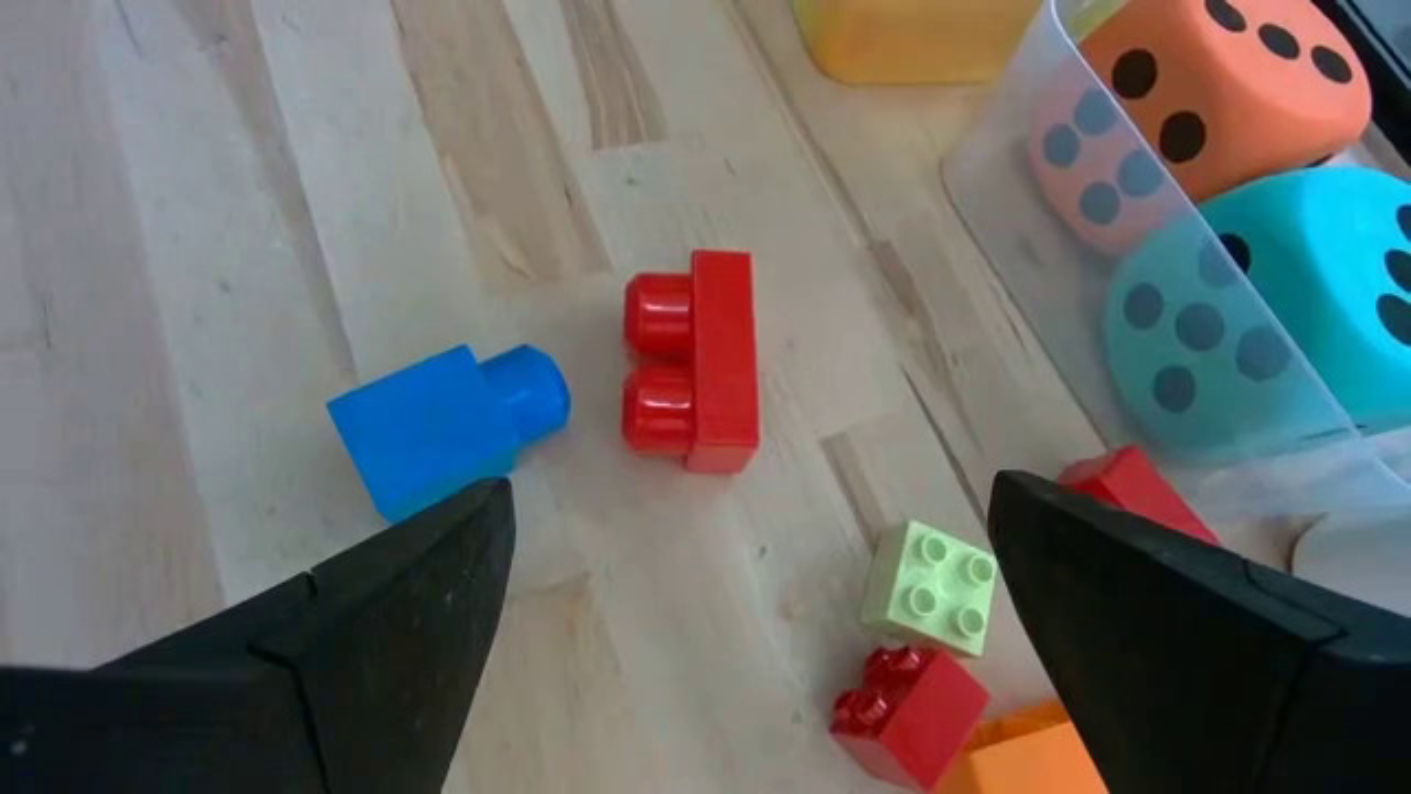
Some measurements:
- Suppose someone mistakenly exchanged the positions of the small red block at pixel 1118,477 and the blue block at pixel 437,422. Would the small red block at pixel 1118,477 end up on the left or right of the blue block at pixel 437,422 from this camera's view?
Options: left | right
- left
- Sliding the small red block at pixel 1118,477 away from the blue block at pixel 437,422? Push it left or right, as the camera sees it?
Options: right | left
- right
- If this photo were printed on thin paper and viewed from the front, which side would the light green block at pixel 929,596 be on, right or left?
Options: left | right
- right
- After a pan to centre the light green block at pixel 929,596 that stops halfway, on which side of centre does the light green block at pixel 929,596 remain, left or right?
Options: right | left
- right
